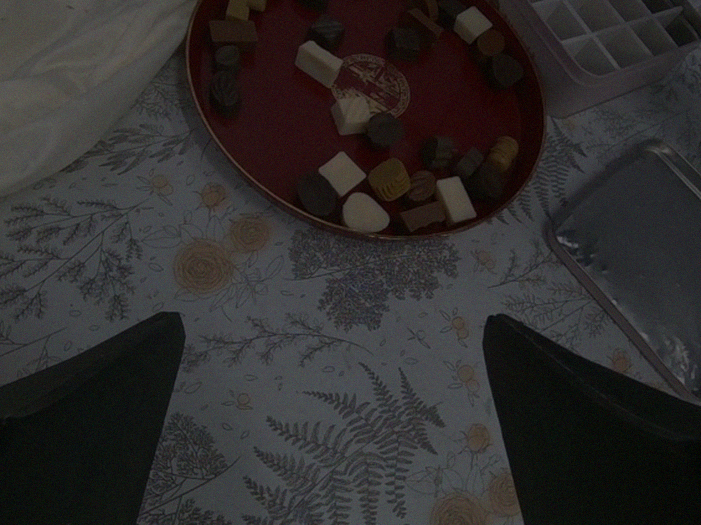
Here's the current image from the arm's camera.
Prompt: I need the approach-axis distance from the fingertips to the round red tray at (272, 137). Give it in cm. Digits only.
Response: 25.1

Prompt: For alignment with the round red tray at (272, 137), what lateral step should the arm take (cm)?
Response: left: 5.2

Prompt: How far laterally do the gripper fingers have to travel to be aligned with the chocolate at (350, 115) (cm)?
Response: right: 0.9

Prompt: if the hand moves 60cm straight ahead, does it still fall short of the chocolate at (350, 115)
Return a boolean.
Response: false

